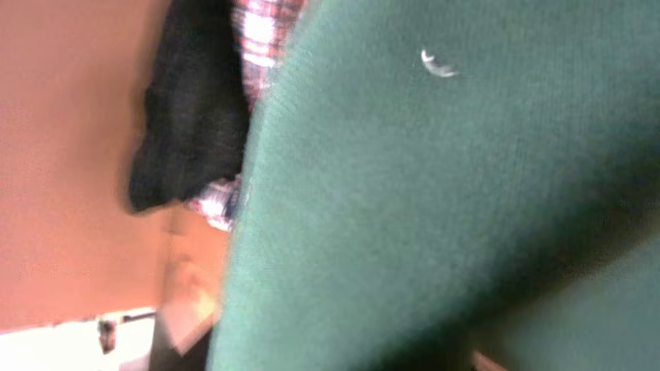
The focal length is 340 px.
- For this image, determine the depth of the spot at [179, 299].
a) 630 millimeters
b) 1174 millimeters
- a
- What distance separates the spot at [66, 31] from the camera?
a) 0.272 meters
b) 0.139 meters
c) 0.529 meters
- c
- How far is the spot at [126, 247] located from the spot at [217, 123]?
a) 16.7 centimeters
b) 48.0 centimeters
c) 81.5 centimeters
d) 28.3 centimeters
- b
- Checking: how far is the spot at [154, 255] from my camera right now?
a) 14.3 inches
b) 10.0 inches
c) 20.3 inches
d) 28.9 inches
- d
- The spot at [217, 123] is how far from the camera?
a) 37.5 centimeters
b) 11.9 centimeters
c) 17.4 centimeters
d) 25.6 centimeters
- a
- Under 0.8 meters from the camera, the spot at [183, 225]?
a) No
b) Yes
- b
